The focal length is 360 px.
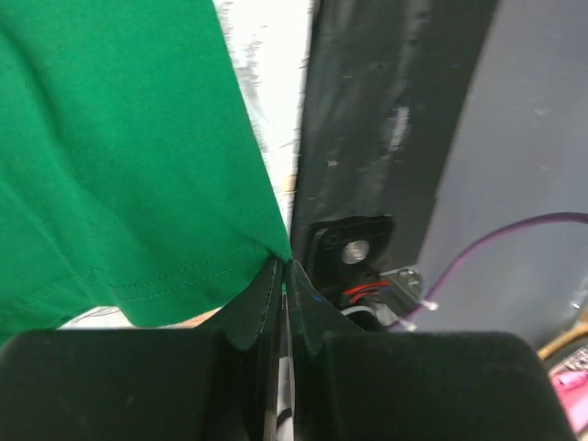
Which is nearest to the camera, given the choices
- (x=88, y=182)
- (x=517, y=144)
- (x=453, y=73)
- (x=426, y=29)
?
(x=88, y=182)

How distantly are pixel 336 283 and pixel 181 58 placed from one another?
0.622 ft

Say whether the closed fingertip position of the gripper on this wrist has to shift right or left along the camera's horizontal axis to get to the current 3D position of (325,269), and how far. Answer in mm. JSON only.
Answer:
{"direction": "right", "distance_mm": 30}

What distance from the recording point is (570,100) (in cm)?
29.7

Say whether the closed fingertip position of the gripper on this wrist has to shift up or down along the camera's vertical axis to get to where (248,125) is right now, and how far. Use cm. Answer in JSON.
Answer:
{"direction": "up", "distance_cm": 6.4}

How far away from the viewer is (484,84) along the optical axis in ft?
0.801

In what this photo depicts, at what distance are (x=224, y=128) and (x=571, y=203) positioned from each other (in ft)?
1.352

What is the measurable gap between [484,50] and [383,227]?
0.437 feet

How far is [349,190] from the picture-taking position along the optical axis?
0.239m

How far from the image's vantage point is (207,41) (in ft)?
0.488

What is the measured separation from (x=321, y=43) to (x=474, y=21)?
0.106 m

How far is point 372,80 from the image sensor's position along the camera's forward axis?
0.205m

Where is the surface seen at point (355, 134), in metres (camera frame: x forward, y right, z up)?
(0.218, 0.041, 0.054)

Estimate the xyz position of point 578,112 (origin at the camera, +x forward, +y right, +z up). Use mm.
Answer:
(311, 255, 97)

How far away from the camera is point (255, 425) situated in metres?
0.065

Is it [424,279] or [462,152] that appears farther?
[424,279]

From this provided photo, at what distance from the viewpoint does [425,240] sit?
0.997 ft

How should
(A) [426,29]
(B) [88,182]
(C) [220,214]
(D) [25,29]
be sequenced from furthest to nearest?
1. (A) [426,29]
2. (C) [220,214]
3. (B) [88,182]
4. (D) [25,29]

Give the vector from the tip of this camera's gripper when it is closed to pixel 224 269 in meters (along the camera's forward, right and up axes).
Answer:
(0.037, -0.031, -0.006)

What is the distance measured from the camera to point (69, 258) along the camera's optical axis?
0.560 ft

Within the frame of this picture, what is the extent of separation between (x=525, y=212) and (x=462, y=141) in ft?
0.503

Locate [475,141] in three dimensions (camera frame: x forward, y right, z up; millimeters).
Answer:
(269, 142, 62)

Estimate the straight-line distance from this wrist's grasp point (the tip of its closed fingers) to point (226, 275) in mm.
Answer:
48

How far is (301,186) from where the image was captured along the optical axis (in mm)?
220

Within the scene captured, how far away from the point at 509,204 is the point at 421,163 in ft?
0.463

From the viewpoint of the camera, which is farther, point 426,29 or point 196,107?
point 426,29

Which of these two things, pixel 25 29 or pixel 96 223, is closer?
pixel 25 29
